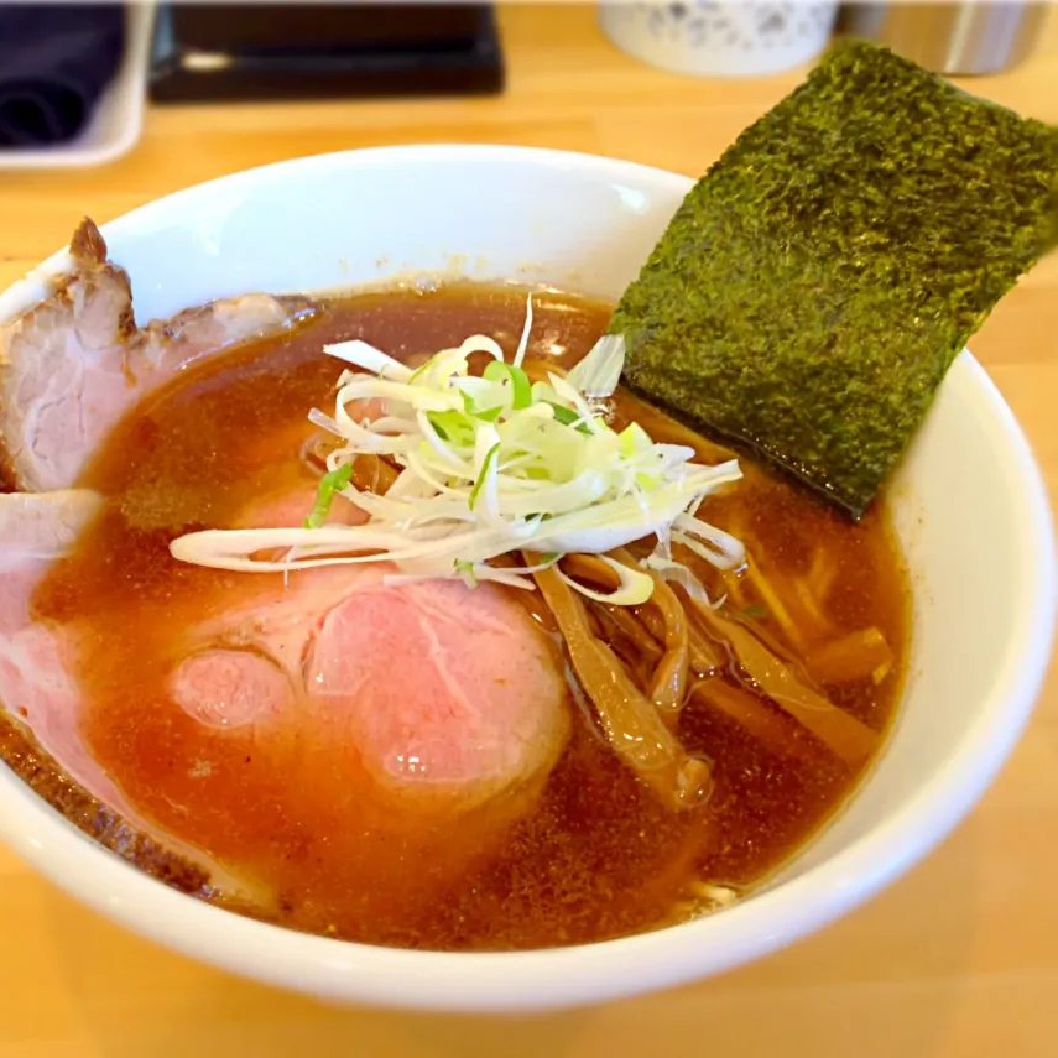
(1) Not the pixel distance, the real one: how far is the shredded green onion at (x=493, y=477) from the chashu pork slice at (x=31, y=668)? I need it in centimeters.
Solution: Approximately 8.2 centimeters.
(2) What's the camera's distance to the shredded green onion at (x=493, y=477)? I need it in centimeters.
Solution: I'd say 27.8 centimeters.
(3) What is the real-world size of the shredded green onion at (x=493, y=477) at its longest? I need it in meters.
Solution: It's 0.099 meters long.
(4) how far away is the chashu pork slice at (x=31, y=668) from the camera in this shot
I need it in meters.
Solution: It's roughly 0.267 meters from the lens.
